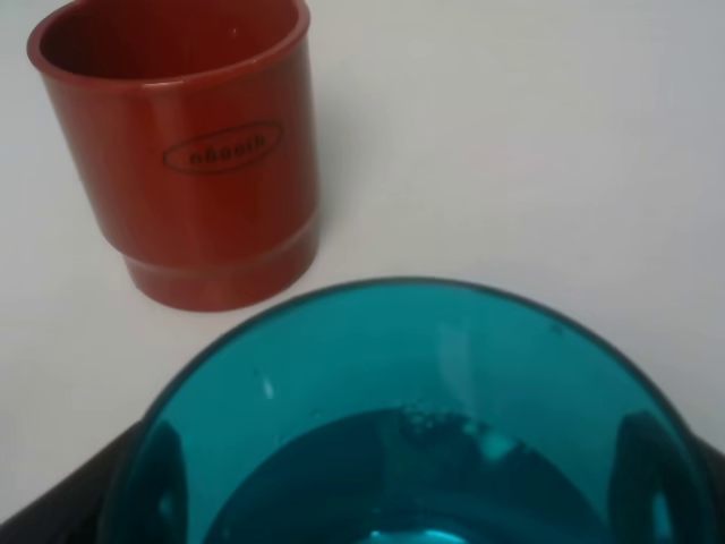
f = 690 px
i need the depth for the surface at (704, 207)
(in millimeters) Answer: I'd estimate 265 mm.
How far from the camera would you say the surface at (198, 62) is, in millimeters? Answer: It's 241 mm away.
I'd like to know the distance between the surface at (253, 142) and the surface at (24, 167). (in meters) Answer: Somewhere around 0.172 m.
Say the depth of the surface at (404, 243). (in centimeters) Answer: About 25.6 cm from the camera.
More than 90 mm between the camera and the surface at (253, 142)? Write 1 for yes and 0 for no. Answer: 1
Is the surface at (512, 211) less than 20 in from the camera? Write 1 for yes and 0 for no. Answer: 1
